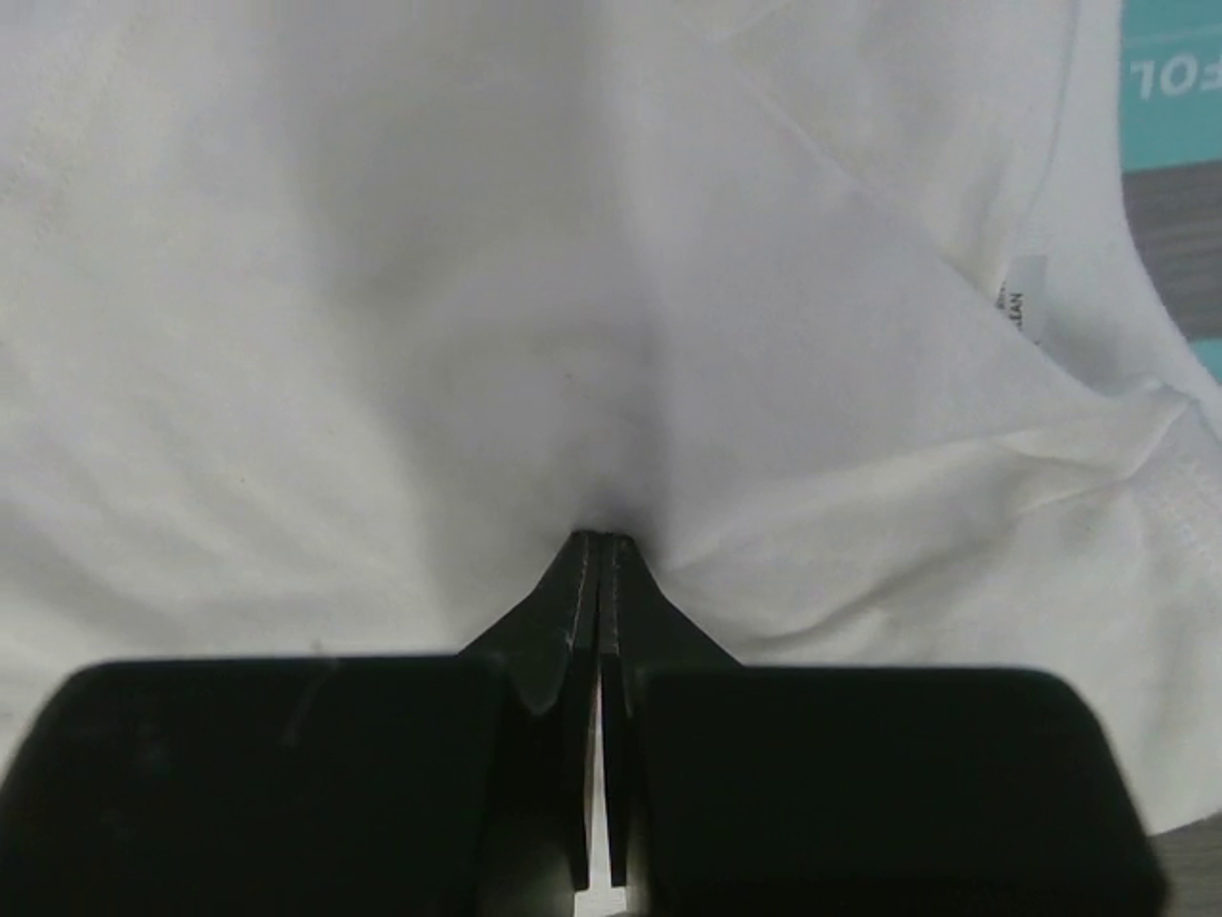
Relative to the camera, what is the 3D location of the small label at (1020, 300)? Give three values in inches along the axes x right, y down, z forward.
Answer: 2.6, -1.0, 4.8
